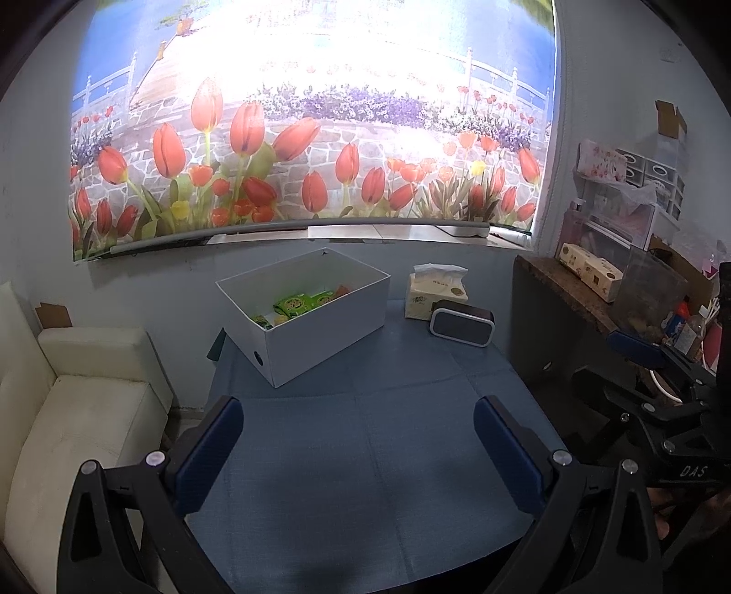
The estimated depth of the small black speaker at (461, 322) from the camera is 56 cm.
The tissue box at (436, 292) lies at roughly 60 cm from the camera.
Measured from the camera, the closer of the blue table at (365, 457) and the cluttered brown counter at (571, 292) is the blue table.
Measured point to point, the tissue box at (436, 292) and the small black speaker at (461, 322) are 9 cm apart.
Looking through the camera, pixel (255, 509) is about 27 cm away.
